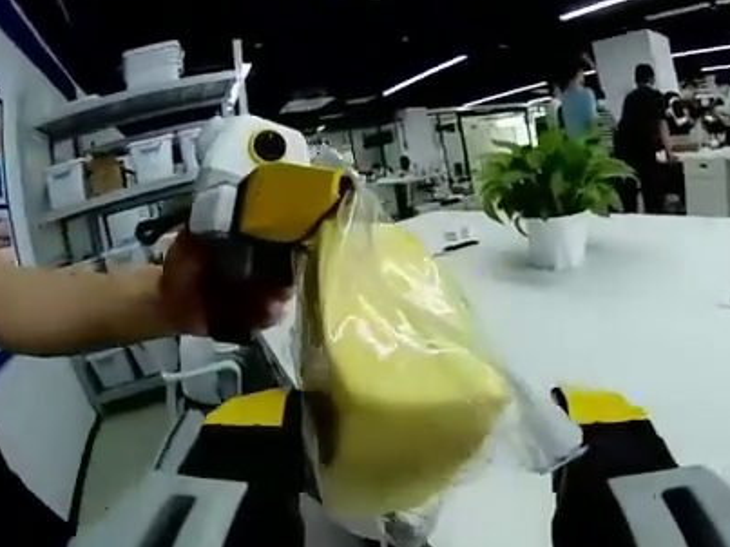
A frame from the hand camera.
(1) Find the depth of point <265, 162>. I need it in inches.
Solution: Point <265, 162> sits about 9 in away.
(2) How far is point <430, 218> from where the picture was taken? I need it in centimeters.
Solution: 181 cm from the camera.
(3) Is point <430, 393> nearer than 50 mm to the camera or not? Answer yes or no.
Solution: no
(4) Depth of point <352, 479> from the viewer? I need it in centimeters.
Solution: 9 cm.
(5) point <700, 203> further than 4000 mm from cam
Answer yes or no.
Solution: no
